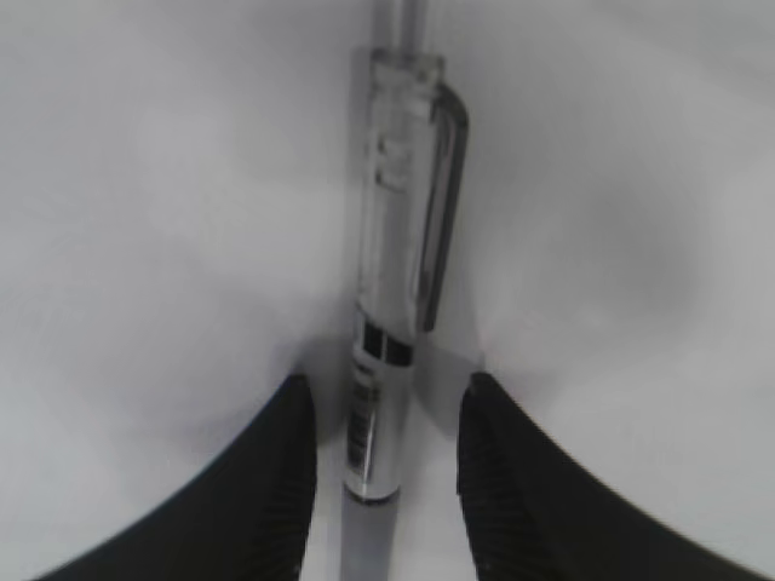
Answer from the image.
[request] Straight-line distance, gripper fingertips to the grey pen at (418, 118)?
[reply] 5.8 cm
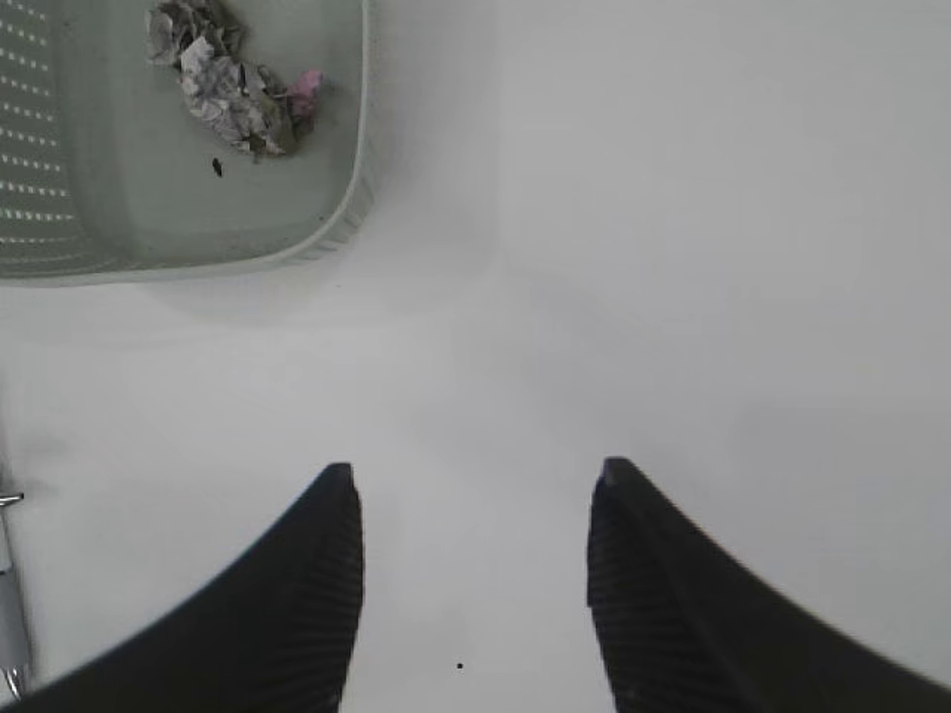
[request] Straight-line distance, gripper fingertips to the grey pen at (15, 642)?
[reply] 28.2 cm
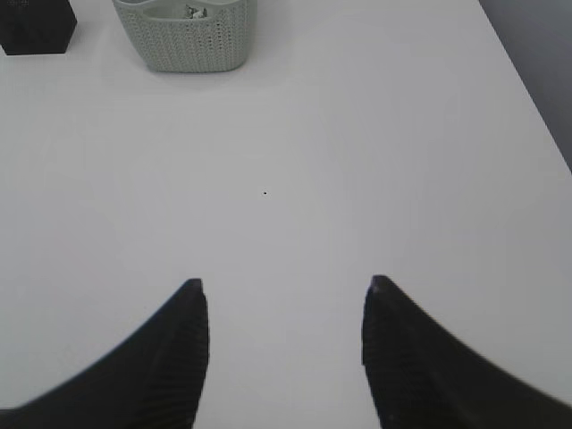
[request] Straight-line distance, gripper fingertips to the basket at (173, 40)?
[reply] 41.9 cm
